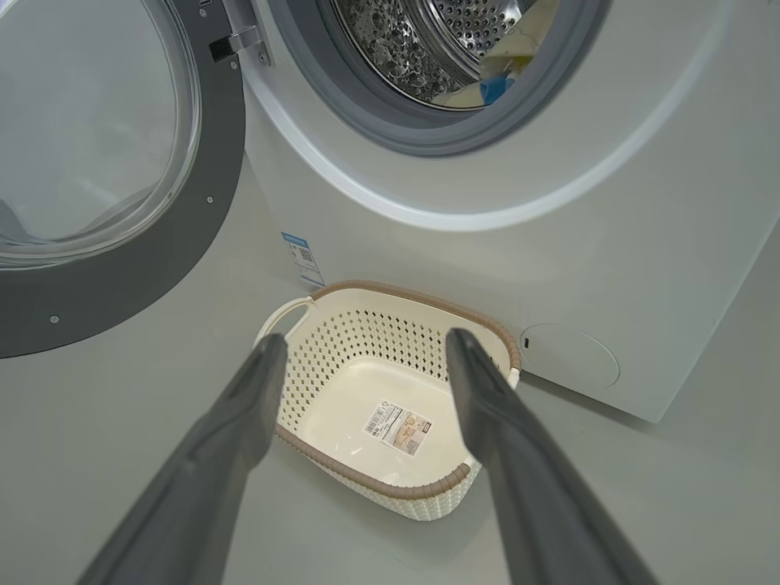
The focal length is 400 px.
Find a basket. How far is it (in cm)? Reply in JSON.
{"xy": [366, 415], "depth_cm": 54.0}
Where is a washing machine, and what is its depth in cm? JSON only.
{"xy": [528, 157], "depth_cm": 34.1}
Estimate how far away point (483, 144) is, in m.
0.36
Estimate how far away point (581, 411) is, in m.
0.49
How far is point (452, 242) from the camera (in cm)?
44.0
